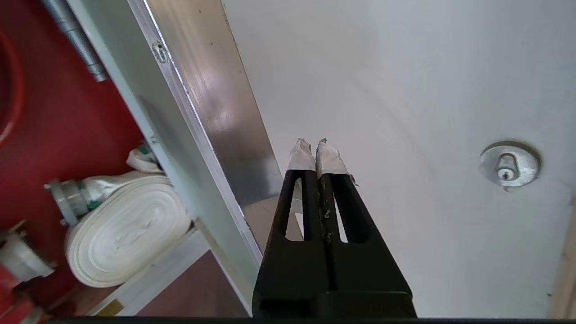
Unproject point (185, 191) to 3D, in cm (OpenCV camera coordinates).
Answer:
(-23.2, 6.2, 65.1)

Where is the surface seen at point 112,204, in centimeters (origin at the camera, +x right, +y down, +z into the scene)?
(-37.6, 8.9, 61.7)

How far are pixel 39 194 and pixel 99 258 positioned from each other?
0.188 m

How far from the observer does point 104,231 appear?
61.5 centimetres

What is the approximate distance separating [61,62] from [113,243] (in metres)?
0.396

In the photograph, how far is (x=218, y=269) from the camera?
79.5cm

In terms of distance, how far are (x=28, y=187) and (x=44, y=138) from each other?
108 mm

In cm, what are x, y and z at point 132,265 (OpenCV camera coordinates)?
(-35.6, 23.3, 65.8)

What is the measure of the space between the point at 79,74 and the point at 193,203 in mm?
374

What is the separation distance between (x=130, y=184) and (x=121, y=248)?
0.481 ft

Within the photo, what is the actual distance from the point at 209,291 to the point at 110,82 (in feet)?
1.929

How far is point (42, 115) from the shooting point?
0.594 m

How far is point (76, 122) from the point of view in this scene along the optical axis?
637mm

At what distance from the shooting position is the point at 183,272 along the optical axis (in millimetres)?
721

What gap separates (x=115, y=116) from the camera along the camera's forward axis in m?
0.691

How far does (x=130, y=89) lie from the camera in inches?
21.06

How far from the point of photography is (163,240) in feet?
2.302

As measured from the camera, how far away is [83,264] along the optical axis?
59.5cm
